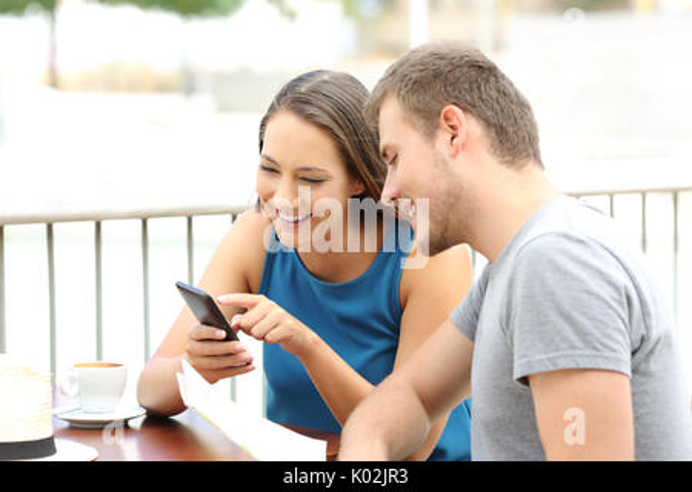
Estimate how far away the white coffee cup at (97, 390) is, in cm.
403.4
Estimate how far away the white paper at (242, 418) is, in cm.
375.3
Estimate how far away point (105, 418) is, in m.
4.015
